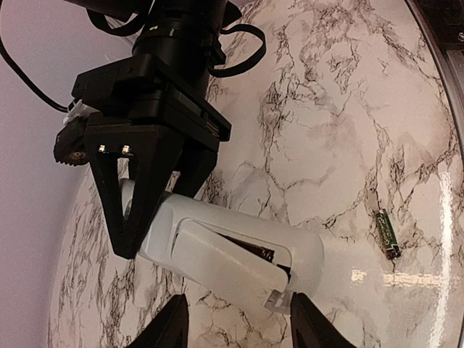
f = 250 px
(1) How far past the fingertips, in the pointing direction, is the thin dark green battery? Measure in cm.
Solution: 7.2 centimetres
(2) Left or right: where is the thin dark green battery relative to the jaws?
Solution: Right
